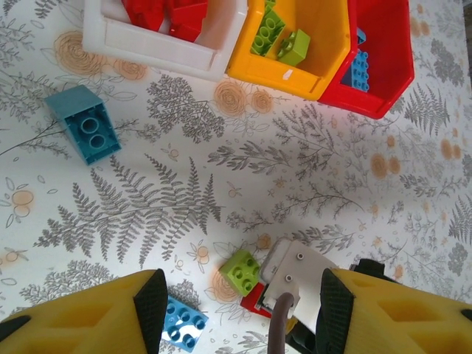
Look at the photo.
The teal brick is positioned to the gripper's left.
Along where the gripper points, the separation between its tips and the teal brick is 14.4 centimetres.
